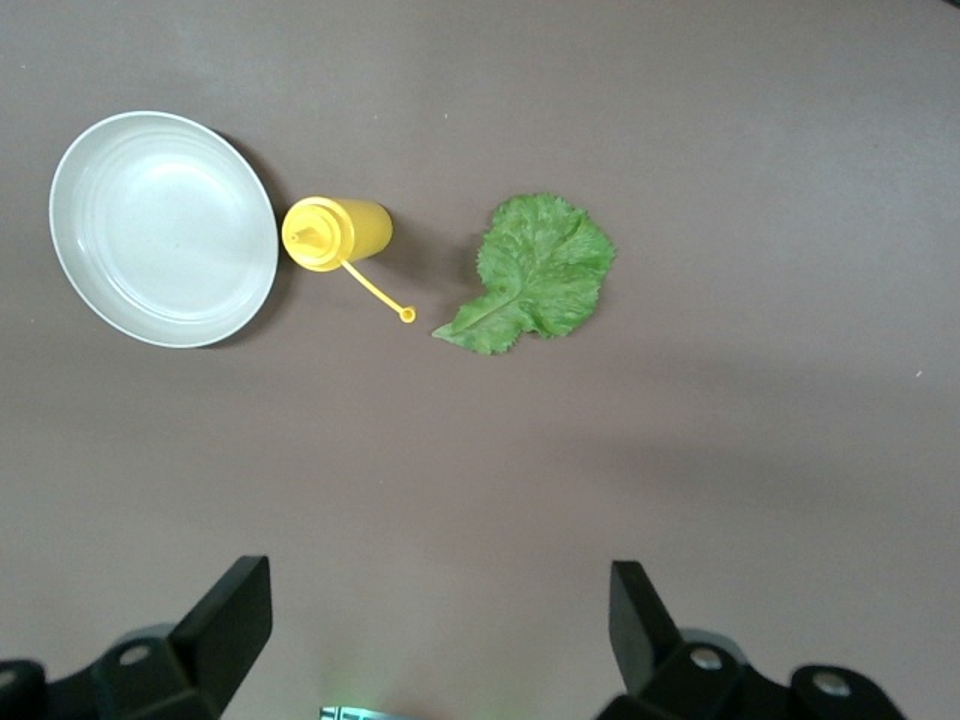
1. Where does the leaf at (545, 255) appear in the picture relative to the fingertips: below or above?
above
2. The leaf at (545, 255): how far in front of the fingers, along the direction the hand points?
about 35.0 centimetres
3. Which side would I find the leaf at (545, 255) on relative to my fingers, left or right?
right
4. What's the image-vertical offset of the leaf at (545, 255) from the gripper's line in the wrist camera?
up: 11.2 centimetres
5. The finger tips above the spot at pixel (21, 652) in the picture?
yes
